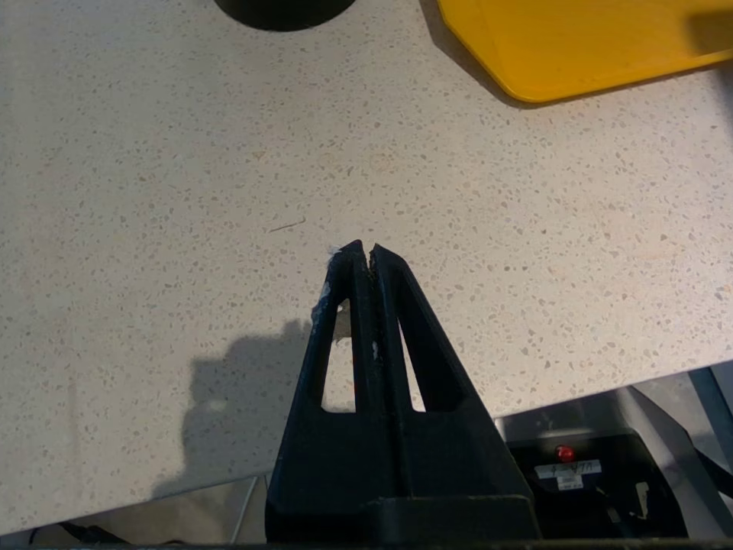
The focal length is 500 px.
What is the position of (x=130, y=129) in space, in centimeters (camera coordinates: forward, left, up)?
(35.4, 17.7, 10.9)

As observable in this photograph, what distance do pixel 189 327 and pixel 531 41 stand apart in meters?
0.327

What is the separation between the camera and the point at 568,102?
1.212 ft

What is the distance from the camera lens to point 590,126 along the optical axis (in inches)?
14.31

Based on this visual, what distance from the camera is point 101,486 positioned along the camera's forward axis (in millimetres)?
286

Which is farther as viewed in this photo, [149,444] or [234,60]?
[234,60]

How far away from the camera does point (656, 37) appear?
15.23 inches

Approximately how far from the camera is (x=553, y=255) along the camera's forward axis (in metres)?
0.335

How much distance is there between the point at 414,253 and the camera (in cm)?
33.2

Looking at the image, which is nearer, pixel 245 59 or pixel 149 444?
pixel 149 444

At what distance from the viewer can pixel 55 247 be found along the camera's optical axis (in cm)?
32.9

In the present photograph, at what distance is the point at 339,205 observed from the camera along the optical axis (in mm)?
341

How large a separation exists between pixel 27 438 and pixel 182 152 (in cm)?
21.9

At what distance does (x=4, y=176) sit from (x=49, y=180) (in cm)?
3.6

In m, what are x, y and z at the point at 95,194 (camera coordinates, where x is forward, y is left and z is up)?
(0.341, 0.197, 0.059)

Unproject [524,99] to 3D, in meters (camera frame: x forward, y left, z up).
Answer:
(0.357, -0.110, 0.123)

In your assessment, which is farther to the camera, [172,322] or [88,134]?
[88,134]

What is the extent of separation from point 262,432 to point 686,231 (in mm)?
304

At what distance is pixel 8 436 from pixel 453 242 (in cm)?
31.6

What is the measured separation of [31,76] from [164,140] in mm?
127

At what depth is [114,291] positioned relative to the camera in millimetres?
321
